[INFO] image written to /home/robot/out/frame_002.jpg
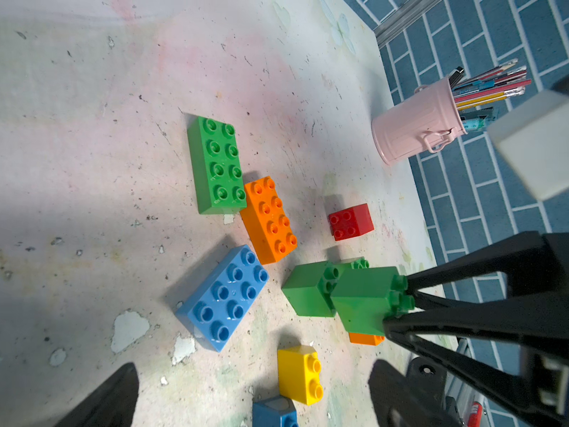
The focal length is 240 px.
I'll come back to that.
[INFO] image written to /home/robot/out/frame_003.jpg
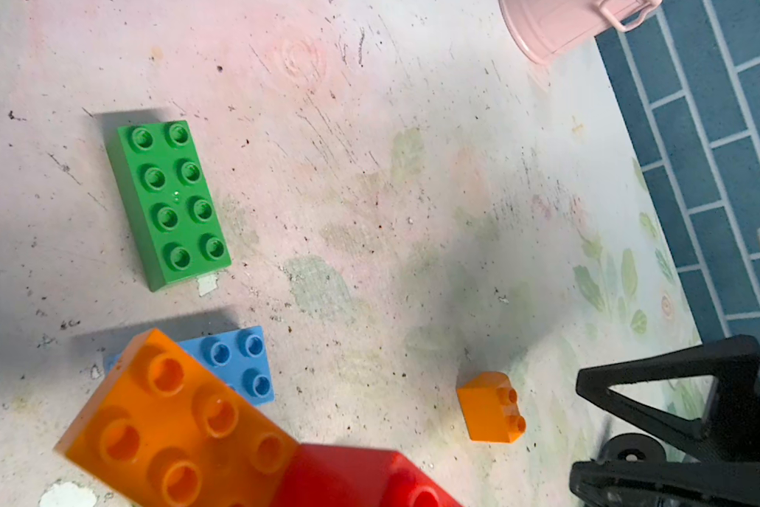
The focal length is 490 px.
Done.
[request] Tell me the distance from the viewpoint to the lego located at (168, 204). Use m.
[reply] 0.206 m
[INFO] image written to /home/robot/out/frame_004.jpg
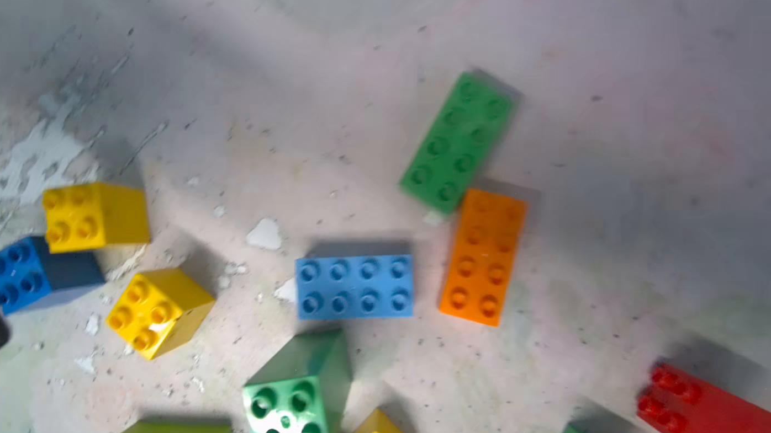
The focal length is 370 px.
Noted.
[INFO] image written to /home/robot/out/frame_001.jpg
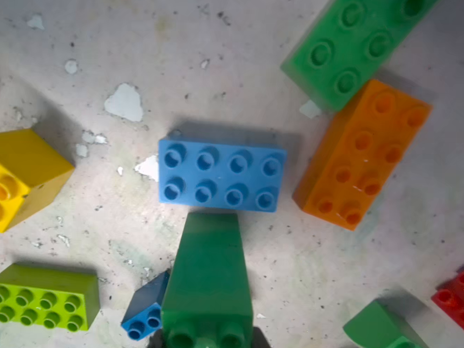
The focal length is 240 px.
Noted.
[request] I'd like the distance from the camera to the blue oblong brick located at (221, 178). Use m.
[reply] 0.122 m
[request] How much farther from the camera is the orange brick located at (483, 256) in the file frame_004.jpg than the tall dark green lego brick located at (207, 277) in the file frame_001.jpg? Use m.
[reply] 0.101 m
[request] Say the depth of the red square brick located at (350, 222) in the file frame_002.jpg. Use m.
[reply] 0.270 m
